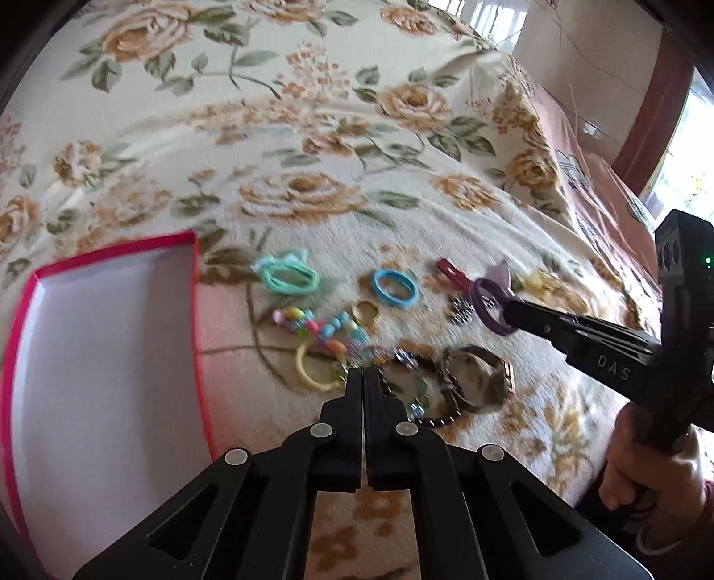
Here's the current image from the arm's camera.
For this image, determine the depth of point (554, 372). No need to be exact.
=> The camera sees point (554, 372) at a depth of 207 mm.
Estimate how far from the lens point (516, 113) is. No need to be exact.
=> From the lens, point (516, 113) is about 485 mm away.
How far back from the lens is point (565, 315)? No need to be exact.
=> Looking through the camera, point (565, 315) is about 151 mm away.
